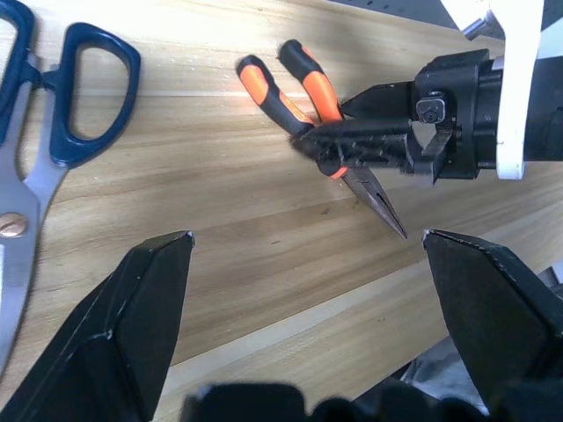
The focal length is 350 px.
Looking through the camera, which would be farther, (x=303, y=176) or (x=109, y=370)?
(x=303, y=176)

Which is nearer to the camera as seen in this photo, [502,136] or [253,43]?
[502,136]

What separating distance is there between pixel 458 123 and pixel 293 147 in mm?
100

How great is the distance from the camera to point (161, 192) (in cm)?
17.6

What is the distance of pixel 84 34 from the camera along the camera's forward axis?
176mm

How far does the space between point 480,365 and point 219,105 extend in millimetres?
183

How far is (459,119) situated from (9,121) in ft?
0.660

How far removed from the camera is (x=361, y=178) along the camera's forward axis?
232 millimetres

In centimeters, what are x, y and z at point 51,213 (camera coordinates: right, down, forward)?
(-10.1, 0.0, 15.1)

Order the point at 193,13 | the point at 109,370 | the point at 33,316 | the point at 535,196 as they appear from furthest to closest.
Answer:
the point at 535,196
the point at 193,13
the point at 33,316
the point at 109,370

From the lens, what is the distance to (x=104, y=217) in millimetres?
160

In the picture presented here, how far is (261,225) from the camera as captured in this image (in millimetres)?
199

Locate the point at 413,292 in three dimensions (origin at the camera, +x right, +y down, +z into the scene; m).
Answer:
(0.090, 0.055, 0.238)

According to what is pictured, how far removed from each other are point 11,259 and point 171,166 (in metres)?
0.081

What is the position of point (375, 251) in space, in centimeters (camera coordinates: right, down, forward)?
(6.2, 2.6, 23.2)

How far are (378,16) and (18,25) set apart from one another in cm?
28.0

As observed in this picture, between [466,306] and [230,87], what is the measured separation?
0.183m

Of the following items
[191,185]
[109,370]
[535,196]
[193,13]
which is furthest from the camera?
[535,196]

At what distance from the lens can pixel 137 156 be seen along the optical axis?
17.6cm

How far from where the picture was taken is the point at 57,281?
0.144m

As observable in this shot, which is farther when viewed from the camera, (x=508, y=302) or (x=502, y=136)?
(x=502, y=136)

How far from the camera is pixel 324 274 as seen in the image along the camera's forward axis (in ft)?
0.687

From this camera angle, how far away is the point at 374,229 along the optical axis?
23.7 centimetres
